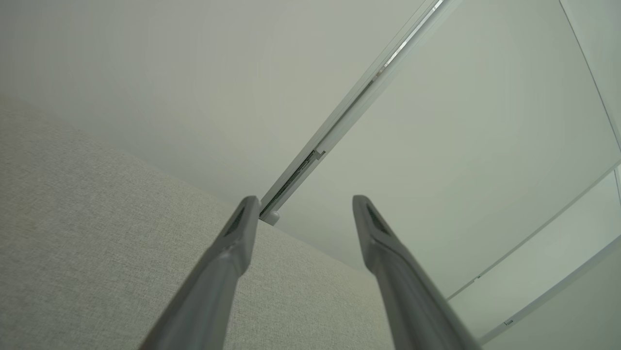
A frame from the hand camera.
Along the camera's viewing axis, the spot at <469, 260> is 110 cm out.
Of the spot at <66, 319> and the spot at <563, 107>, the shallower in depth is the spot at <66, 319>.
Looking through the camera, the spot at <264, 169> is about 74 cm away.
